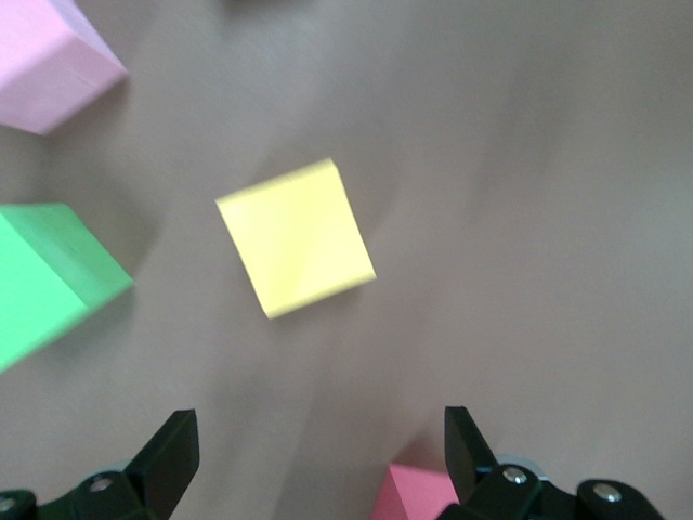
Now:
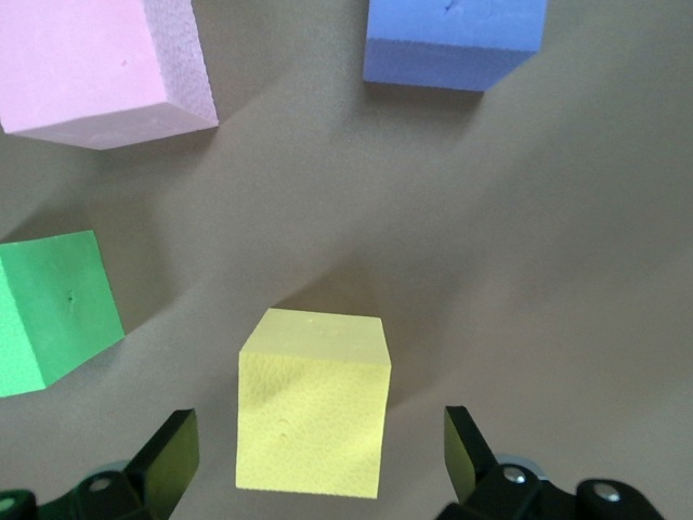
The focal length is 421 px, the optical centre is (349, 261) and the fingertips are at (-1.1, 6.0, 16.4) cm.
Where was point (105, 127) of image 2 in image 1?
[34, 88]
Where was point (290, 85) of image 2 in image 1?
[169, 11]
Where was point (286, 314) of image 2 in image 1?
[253, 194]
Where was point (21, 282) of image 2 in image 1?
[27, 233]
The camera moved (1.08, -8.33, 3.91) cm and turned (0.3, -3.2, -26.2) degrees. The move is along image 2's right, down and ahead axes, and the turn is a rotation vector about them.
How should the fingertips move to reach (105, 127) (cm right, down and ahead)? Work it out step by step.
In image 1: (34, 88)
Lens distortion: small
With the camera's turn undone = (34, 88) rotated by (-0.3, 3.2, 26.2) degrees = (172, -16)
Disparity in y = -16 - 127 = -143 px
Pixels from centre = -16 - 261 = -277 px
Depth = (focal length · move down - pixels from centre · move ahead) / disparity = (421 · (-8.33) - (-277) · 3.91) / (-143) = (-3506.93 - (-1083.07)) / (-143) = -2423.86 / (-143) = 17.0 cm
Right of the camera ≈ -10.0 cm
Down from the camera ≈ -5.5 cm
Offset = (right, down, depth) - fingertips = (-10.0, -5.5, 17.0) - (-1.1, 6.0, 16.4) = (-8.9, -11.5, 0.6) cm
Between the fingers? no
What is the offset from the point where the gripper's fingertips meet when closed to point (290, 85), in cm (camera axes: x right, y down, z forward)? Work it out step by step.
In image 1: (169, 11)
Lens distortion: small
With the camera's turn undone = (169, 11) rotated by (-0.3, 3.2, 26.2) degrees = (321, -30)
Disparity in y = -30 - 85 = -115 px
Pixels from centre = -30 - 261 = -291 px
Depth = (focal length · move down - pixels from centre · move ahead) / disparity = (421 · (-8.33) - (-291) · 3.91) / (-115) = (-3506.93 - (-1137.81)) / (-115) = -2369.12 / (-115) = 20.6 cm
Right of the camera = (x - centre x) · depth / focal length = (290 - 349) · 20.6 / 421 = -2.9 cm
Down from the camera = (y - centre y) · depth / focal length = (85 - 261) · 20.6 / 421 = -8.6 cm
Offset = (right, down, depth) - fingertips = (-2.9, -8.6, 20.6) - (-1.1, 6.0, 16.4) = (-1.8, -14.6, 4.2) cm
Between the fingers? no
